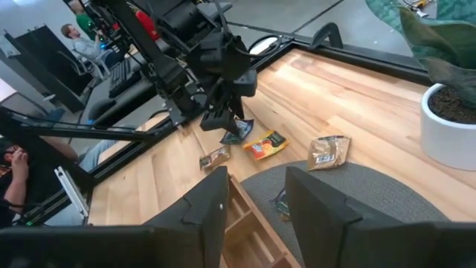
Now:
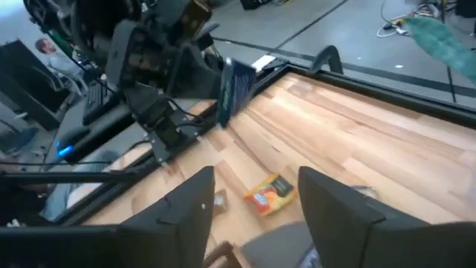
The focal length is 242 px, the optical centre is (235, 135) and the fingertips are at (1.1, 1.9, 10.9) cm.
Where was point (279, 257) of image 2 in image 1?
[267, 187]
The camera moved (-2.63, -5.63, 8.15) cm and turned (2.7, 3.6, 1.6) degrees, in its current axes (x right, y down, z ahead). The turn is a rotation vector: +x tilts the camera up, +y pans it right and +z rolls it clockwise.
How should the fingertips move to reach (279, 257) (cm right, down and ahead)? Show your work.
Same point in image 1: (267, 187)
Lens distortion: small
Corrected for the turn = (267, 187) rotated by (-2.7, -3.6, -1.6) degrees = (254, 198)
Disparity in y = 198 - 257 = -59 px
Pixels from centre = 198 - 135 = 63 px
Depth = (focal length * move down - pixels from centre * move ahead) / disparity = (242 * (-5.63) - 63 * 8.15) / (-59) = (-1362.46 - 513.45) / (-59) = -1875.91 / (-59) = 31.8 cm
Right of the camera = (x - centre x) * depth / focal length = (279 - 235) * 31.8 / 242 = 5.8 cm
Down from the camera = (y - centre y) * depth / focal length = (257 - 135) * 31.8 / 242 = 16.0 cm
Offset = (right, down, depth) - fingertips = (5.8, 16.0, 31.8) - (1.1, 1.9, 10.9) = (4.7, 14.1, 20.9) cm
If I closed now, would that point be between the fingertips? no
